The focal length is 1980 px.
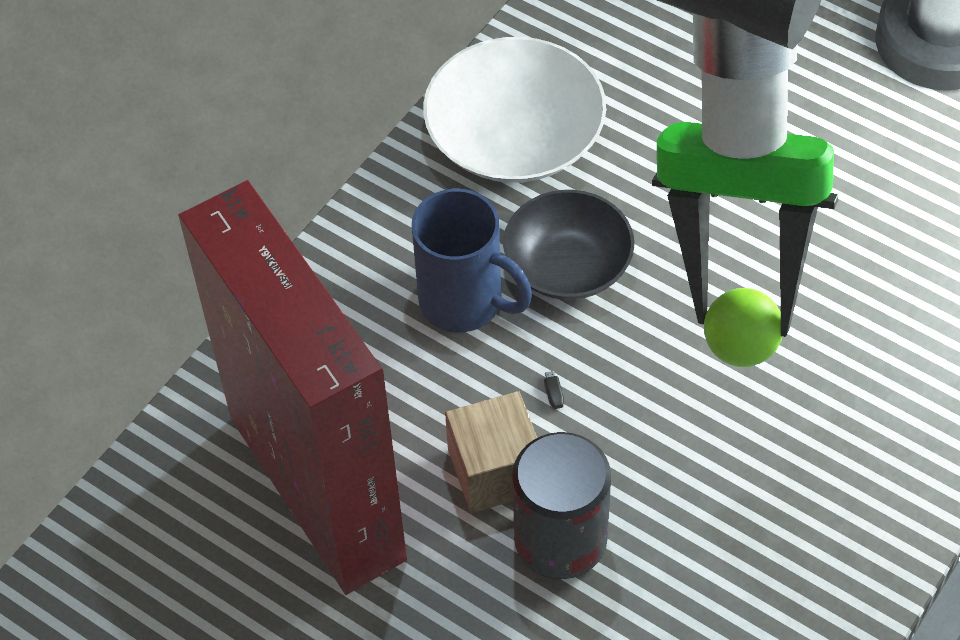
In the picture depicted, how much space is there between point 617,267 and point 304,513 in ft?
1.175

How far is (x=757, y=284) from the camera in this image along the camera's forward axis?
1705mm

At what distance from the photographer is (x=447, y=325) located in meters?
1.679

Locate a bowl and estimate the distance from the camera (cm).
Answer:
(514, 109), 181.2 cm

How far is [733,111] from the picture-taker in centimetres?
131.1

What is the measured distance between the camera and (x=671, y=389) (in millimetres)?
1649

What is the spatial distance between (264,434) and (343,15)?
4.856 feet

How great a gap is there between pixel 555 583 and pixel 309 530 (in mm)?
198

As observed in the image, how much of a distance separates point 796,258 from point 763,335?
0.067m

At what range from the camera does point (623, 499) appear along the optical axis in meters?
1.594

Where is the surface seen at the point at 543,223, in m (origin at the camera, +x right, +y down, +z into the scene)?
(0.055, -0.084, 1.731)

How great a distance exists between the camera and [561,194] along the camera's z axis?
1.724 metres

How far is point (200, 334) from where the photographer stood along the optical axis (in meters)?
2.609

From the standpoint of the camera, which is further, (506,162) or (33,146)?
(33,146)

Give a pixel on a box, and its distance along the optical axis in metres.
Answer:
(298, 384), 1.323 metres

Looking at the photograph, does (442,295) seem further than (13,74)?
No

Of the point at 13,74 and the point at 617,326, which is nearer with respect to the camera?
the point at 617,326

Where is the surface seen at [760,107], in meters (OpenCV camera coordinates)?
(0.185, -0.140, 1.308)

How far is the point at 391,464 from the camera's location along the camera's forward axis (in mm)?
1435
